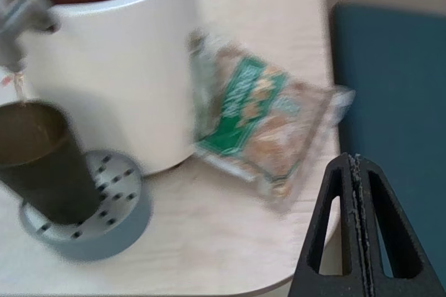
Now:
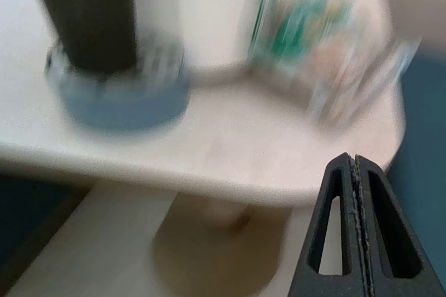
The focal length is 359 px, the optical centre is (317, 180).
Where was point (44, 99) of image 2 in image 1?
[24, 231]
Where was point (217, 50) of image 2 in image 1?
[167, 152]
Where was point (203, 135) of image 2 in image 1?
[172, 242]
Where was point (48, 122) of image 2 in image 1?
[36, 258]
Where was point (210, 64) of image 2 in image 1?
[162, 168]
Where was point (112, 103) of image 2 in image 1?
[90, 247]
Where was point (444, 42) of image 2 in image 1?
out of view
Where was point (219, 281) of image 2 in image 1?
hidden
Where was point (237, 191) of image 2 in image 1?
out of view
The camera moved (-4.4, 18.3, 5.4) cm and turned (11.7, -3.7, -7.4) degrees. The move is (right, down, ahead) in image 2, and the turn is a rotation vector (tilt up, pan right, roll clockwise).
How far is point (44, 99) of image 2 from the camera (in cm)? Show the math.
Match in image 1: (24, 231)
Lens distortion: small
With the camera's turn undone = (24, 231) rotated by (-11.7, 3.7, 7.4) degrees = (42, 267)
Parallax in y = 267 - 99 = 168 px
Pixels from centre = 267 - 180 = 87 px
Depth = (focal length × move down - pixels from centre × move ahead) / parallax = (359 × 18.3 - 87 × 5.4) / 168 = (6569.7 - 469.8) / 168 = 6099.9 / 168 = 36.3 cm
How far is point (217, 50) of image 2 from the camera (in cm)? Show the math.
Match in image 1: (167, 152)
Lens distortion: small
With the camera's turn undone = (167, 152) rotated by (-11.7, 3.7, 7.4) degrees = (194, 208)
Parallax in y = 208 - 50 = 158 px
Pixels from centre = 208 - 180 = 28 px
Depth = (focal length × move down - pixels from centre × move ahead) / parallax = (359 × 18.3 - 28 × 5.4) / 158 = (6569.7 - 151.2) / 158 = 6418.5 / 158 = 40.6 cm
